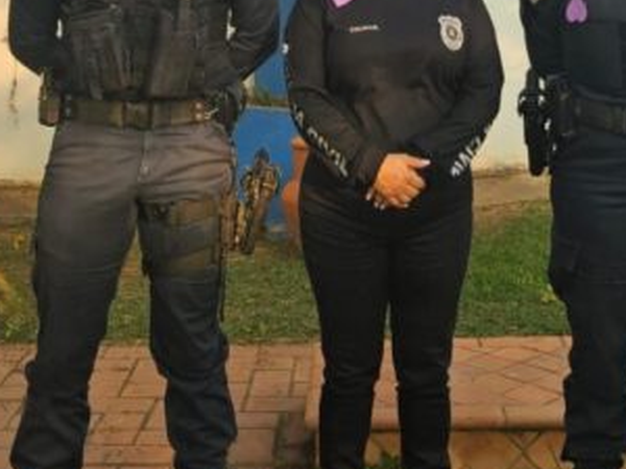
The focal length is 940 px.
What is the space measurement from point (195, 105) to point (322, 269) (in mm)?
562

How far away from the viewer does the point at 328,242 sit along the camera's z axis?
2432 millimetres

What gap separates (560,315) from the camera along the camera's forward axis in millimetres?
4822

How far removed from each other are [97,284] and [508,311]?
288 cm

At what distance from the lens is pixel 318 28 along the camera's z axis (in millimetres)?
2404

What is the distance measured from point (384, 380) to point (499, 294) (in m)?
2.01

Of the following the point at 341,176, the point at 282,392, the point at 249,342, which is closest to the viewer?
the point at 341,176

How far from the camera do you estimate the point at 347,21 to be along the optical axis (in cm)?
237

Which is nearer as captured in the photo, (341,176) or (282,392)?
(341,176)

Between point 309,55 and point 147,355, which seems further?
point 147,355

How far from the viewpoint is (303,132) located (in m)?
2.42

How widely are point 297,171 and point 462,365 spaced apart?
309 cm

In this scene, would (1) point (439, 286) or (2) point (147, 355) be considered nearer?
(1) point (439, 286)

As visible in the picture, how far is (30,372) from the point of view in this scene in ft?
8.50

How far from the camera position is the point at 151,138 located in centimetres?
251

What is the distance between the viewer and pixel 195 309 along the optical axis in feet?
8.35

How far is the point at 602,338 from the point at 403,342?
53cm

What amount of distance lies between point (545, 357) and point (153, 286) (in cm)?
190

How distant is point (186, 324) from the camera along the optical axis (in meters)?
2.53

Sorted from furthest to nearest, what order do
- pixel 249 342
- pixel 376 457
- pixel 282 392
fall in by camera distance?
1. pixel 249 342
2. pixel 282 392
3. pixel 376 457

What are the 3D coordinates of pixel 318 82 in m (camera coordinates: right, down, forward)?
(0.02, -0.39, 2.40)

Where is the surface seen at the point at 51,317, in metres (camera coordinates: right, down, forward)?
(-0.68, 0.22, 2.54)

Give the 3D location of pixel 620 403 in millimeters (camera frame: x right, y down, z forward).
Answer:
(835, 458, 2499)
